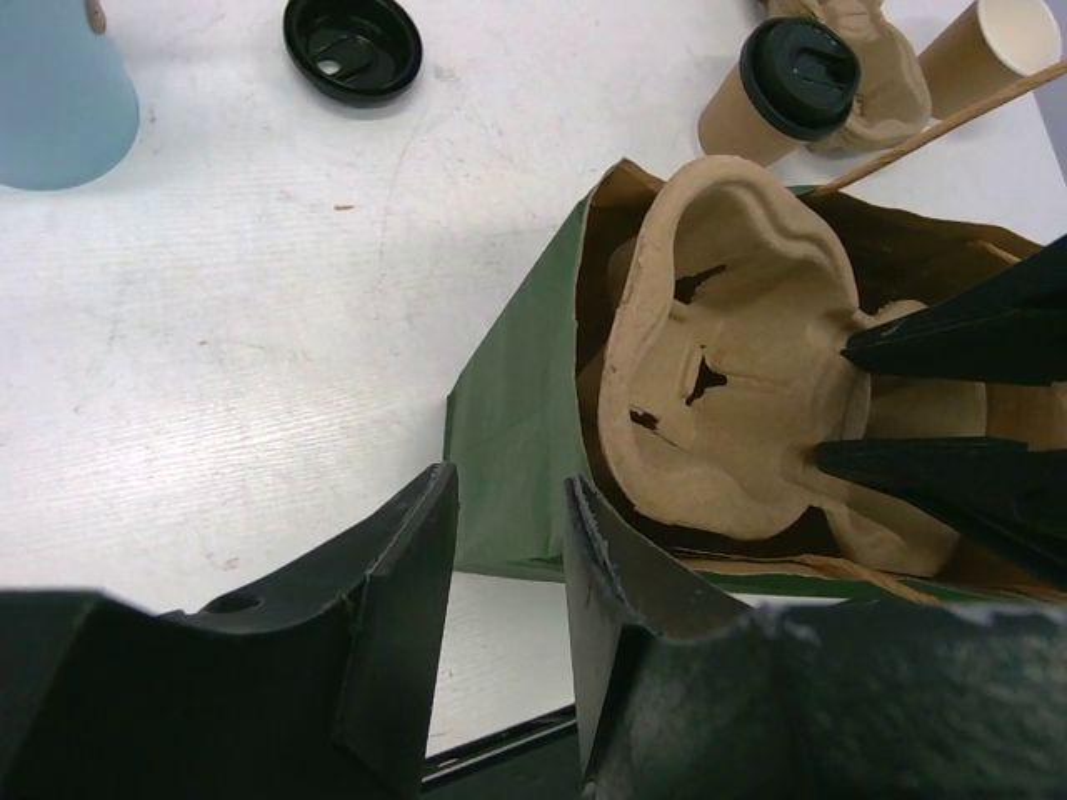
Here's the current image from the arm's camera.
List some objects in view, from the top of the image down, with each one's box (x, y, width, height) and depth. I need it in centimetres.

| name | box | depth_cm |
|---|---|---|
| light blue container | [0, 0, 138, 190] | 33.1 |
| black plastic cup lid | [283, 0, 139, 107] | 44.5 |
| brown paper cup | [920, 0, 142, 118] | 51.8 |
| black plastic cup lid | [739, 17, 121, 125] | 43.0 |
| brown paper cup | [699, 67, 103, 100] | 47.1 |

